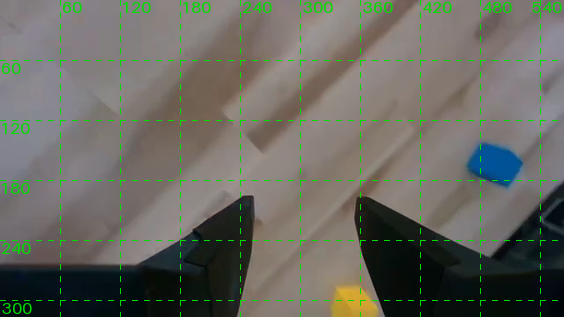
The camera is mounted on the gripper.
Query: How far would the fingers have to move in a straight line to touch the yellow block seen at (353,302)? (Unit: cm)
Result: 21.2 cm.
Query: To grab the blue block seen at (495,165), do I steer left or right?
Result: Right.
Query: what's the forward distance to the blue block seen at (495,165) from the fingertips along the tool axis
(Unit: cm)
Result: 16.1 cm.
